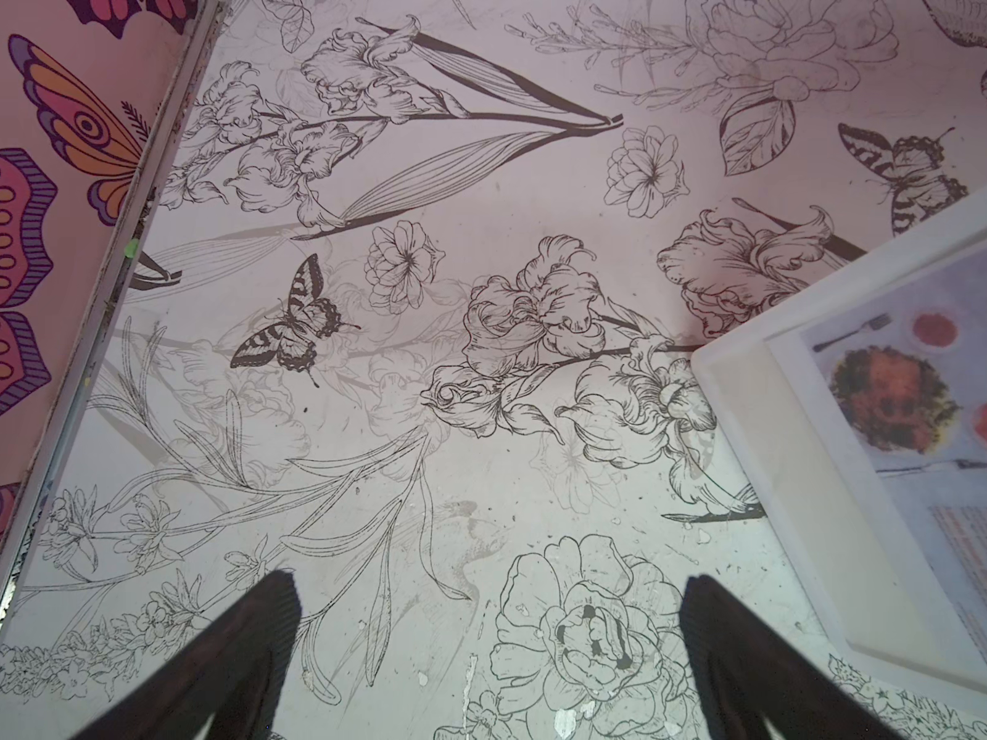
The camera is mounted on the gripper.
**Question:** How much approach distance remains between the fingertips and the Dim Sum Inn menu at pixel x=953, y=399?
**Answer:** 58 mm

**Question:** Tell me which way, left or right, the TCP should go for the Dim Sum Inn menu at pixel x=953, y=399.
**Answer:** Right

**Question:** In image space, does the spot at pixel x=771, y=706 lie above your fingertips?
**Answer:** No

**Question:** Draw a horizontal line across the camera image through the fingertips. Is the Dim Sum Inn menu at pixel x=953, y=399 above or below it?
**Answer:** Above

